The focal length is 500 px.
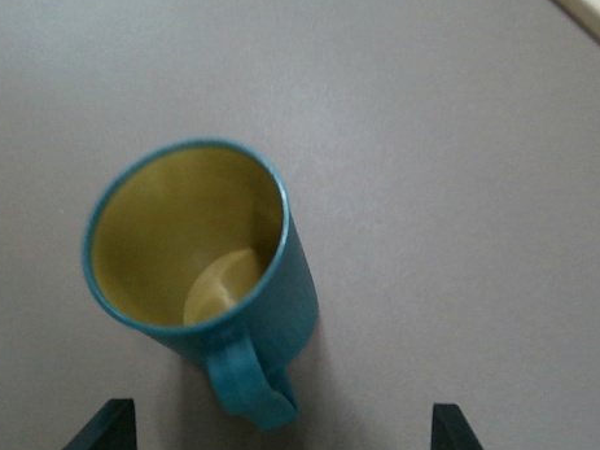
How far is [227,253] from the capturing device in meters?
0.279

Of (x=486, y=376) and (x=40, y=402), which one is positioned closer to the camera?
(x=486, y=376)

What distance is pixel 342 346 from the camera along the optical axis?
256 millimetres

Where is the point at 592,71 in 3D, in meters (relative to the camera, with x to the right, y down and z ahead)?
(0.186, -0.097, 0.314)

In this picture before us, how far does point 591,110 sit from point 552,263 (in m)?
0.109

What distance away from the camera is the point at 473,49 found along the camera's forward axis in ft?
1.116

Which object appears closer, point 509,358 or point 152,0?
point 509,358

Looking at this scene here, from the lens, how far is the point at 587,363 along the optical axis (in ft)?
0.760

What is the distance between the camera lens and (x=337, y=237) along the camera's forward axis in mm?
288

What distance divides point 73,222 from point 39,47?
0.186 meters

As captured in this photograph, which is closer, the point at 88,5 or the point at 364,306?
the point at 364,306

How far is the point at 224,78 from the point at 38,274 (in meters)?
0.181

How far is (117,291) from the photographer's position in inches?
8.06

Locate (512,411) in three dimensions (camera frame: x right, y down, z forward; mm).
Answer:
(99, 87, 227)

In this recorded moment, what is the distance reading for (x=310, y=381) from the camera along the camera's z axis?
0.822 ft

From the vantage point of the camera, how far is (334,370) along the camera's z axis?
0.824ft

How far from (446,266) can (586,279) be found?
0.070 metres
